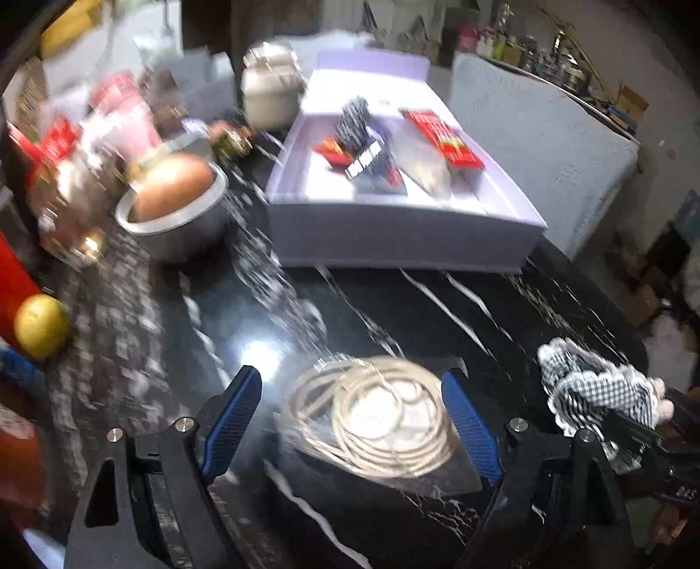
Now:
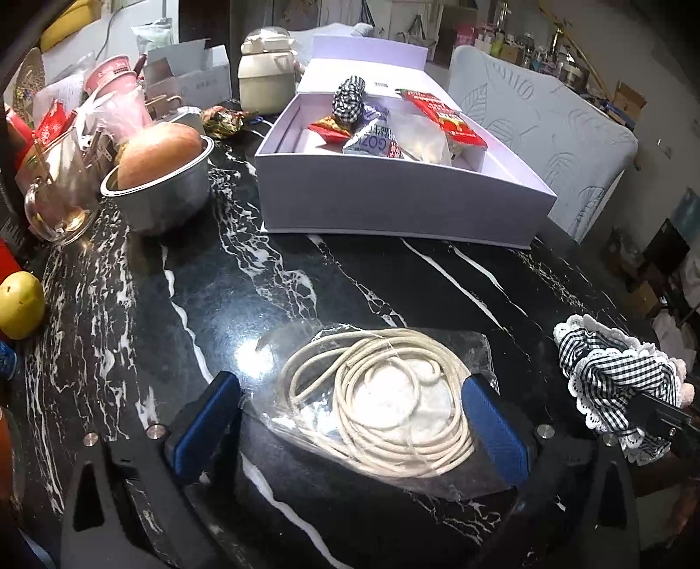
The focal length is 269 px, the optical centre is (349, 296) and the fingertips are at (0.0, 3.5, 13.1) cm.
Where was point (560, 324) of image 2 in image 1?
[544, 346]
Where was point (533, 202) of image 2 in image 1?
[524, 234]
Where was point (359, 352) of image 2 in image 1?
[353, 377]
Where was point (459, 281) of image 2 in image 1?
[451, 309]
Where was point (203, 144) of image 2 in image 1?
[216, 177]
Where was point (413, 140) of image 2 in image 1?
[414, 161]
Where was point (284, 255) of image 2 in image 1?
[294, 286]
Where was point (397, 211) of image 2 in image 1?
[397, 247]
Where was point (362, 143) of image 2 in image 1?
[366, 170]
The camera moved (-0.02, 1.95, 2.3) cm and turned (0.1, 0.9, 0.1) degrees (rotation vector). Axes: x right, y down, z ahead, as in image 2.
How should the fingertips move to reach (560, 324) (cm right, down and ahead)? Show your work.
In image 1: (544, 346)
Lens distortion: too large to triangulate
Estimated depth ≈ 13.9 cm
Right of the camera ≈ 14.2 cm
Down from the camera ≈ 1.9 cm
From the fingertips = (right, down, depth) - fingertips = (14.2, 1.9, 13.9) - (0.0, 3.5, 13.1) = (14.2, -1.6, 0.8) cm
Between the fingers? no
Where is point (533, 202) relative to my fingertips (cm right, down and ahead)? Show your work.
In image 1: (524, 234)
Lens distortion: too large to triangulate
Estimated depth ≈ 15.9 cm
Right of the camera ≈ 13.9 cm
Down from the camera ≈ -7.0 cm
From the fingertips = (right, down, depth) - fingertips = (13.9, -7.0, 15.9) - (0.0, 3.5, 13.1) = (13.9, -10.5, 2.8) cm
Between the fingers? no
